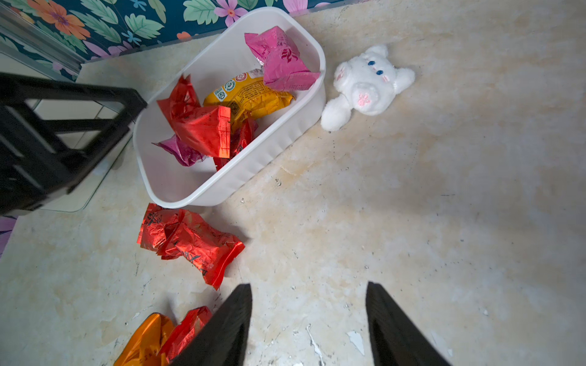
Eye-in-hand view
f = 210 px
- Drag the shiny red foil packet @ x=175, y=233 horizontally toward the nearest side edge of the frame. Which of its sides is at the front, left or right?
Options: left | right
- left
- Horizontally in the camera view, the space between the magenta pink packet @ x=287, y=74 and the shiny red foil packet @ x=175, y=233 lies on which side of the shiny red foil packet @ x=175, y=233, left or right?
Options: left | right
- right
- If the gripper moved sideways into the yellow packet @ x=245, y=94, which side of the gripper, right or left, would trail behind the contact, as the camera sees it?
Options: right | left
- right
